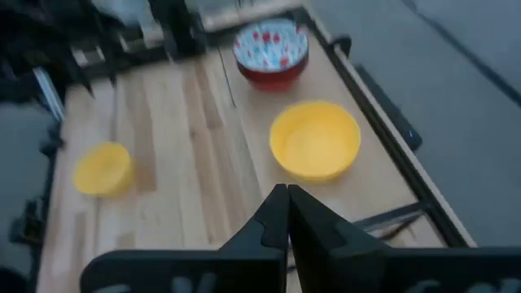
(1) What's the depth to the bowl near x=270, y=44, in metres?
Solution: about 0.462 m
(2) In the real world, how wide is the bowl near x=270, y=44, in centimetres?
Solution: about 11.6 cm
